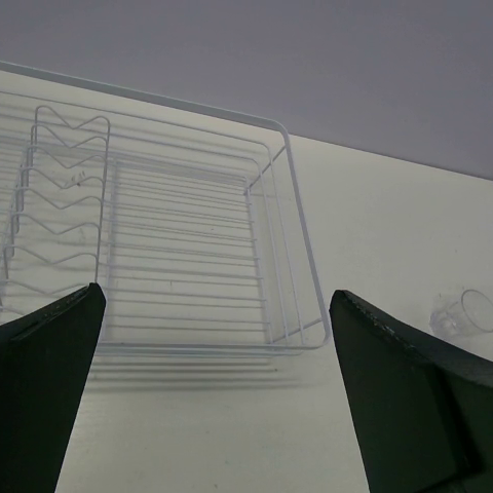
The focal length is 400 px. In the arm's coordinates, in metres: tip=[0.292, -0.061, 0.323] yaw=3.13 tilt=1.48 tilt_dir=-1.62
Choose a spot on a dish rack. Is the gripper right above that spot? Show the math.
Dish rack: at (55, 184)
Where the gripper would land: (116, 431)
Gap right in the image ≈ -0.122 m
Gap up in the image ≈ 0.279 m
Image right, in the arm's axes = (cos(yaw), sin(yaw)) = (cos(3.13), sin(3.13)) = (-1.000, 0.012)
Image up, in the arm's axes = (-sin(yaw), cos(yaw)) = (-0.012, -1.000)
Move = gap right * image right + gap up * image up = -0.122 * (-1.000, 0.012) + 0.279 * (-0.012, -1.000) = (0.119, -0.280) m
New position = tip + move = (0.292, -0.061) + (0.119, -0.280) = (0.411, -0.341) m
Length of the move = sqrt(0.119^2 + (-0.280)^2) = 0.304 m
Lined up (within 0.02 m)? 0.304 >= 0.02, so no
